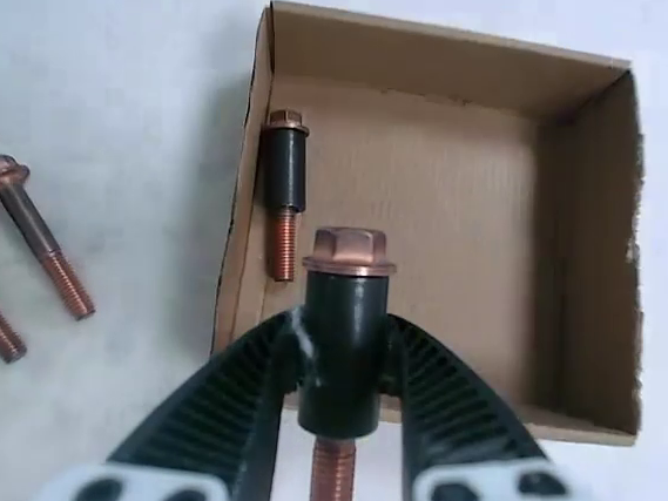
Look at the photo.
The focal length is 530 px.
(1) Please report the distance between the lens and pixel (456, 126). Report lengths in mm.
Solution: approx. 265 millimeters
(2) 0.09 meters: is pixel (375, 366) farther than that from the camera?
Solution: yep
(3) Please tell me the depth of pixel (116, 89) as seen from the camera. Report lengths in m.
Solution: approx. 0.254 meters
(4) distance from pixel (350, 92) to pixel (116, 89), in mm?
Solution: approx. 110 millimeters
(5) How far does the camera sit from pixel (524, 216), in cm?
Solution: approx. 26.0 centimeters
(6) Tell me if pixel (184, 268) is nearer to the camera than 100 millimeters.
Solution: nope
